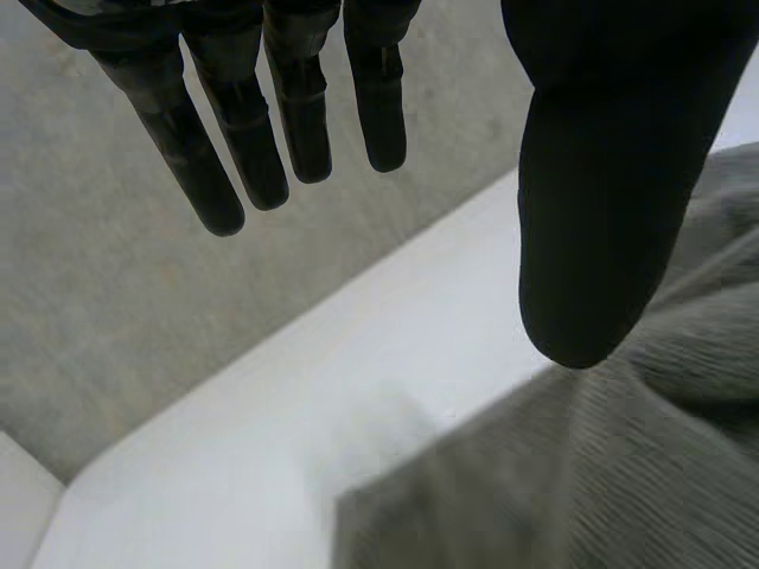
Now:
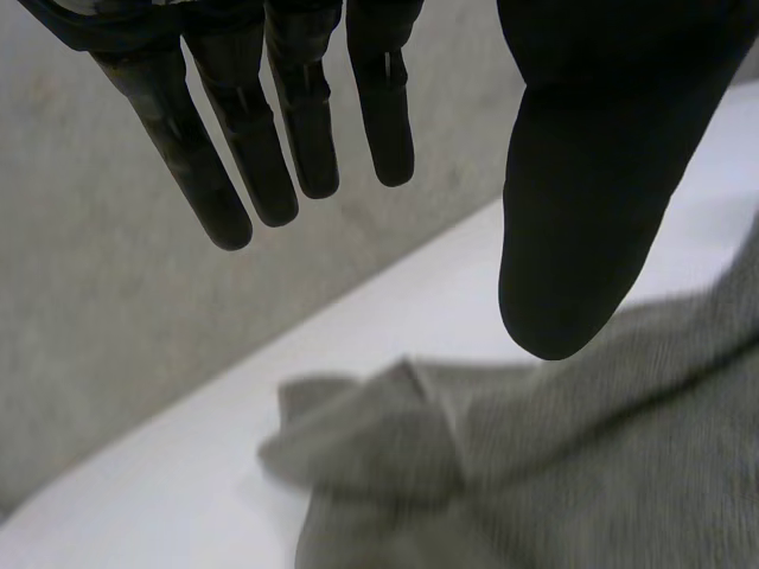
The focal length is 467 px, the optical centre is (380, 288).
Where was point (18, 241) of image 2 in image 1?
[53, 215]
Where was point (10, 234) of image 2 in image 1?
[44, 208]
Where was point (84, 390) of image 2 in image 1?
[130, 362]
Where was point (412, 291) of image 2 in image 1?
[457, 252]
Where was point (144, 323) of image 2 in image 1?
[182, 293]
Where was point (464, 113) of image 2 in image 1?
[506, 55]
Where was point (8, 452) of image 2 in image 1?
[64, 423]
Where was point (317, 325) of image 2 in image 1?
[357, 290]
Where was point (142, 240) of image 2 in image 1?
[176, 208]
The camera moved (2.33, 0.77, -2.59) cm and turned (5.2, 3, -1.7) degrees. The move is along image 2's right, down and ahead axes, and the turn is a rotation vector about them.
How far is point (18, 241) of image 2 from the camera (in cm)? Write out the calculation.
In image 1: (53, 215)
Lens distortion: small
With the camera's turn undone = (53, 215) rotated by (-5.2, -3, 1.7) degrees = (21, 246)
Shift in y = 246 - 241 = 5 px, too small to triangulate
Estimated depth ≈ 55.1 cm
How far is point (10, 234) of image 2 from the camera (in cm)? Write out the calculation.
In image 1: (44, 208)
Lens distortion: small
With the camera's turn undone = (44, 208) rotated by (-5.2, -3, 1.7) degrees = (12, 238)
Shift in y = 238 - 234 = 4 px, too small to triangulate
Estimated depth ≈ 54.7 cm
